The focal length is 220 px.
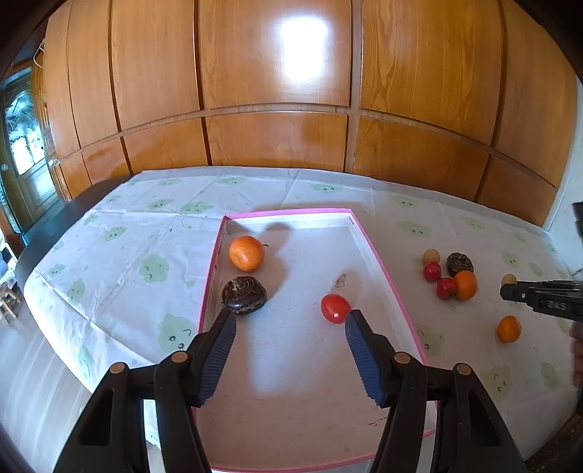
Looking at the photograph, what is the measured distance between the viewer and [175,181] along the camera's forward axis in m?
0.50

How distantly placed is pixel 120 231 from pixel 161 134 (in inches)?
14.76

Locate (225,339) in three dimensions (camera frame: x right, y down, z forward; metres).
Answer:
(-0.030, 0.040, 0.097)

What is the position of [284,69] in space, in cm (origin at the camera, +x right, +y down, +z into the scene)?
(-1.2, -41.2, 37.5)

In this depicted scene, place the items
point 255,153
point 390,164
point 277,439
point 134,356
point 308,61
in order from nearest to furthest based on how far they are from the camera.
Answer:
point 277,439 < point 134,356 < point 308,61 < point 390,164 < point 255,153

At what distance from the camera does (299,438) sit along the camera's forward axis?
131mm

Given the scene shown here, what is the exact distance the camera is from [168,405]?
4.8cm

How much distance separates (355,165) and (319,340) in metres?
0.45

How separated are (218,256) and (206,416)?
0.587 ft

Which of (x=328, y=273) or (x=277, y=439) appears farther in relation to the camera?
(x=328, y=273)

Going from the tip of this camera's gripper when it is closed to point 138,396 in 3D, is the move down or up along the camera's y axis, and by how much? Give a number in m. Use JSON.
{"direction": "down", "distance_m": 0.019}

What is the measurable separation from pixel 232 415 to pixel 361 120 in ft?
1.83

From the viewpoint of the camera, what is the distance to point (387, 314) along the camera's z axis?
217 millimetres

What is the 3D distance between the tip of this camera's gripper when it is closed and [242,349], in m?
0.09

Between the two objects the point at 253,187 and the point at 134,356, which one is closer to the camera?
the point at 134,356

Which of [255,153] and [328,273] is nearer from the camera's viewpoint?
[328,273]

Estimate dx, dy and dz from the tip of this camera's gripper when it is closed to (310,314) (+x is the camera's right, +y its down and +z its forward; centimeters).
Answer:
(2.1, 2.7, 9.1)

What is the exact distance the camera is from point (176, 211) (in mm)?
381

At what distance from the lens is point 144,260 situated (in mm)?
286

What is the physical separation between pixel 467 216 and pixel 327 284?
40.4 centimetres

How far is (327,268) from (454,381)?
0.709 ft

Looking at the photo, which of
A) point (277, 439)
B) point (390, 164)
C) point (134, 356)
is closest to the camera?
point (277, 439)

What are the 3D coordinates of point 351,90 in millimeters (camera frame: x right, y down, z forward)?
(136, -363, 386)

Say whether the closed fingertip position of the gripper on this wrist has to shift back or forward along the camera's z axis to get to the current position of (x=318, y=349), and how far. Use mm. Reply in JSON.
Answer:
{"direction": "forward", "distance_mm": 61}

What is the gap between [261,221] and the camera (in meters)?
0.32

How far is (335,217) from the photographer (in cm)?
32.0

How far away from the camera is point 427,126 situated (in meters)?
0.38
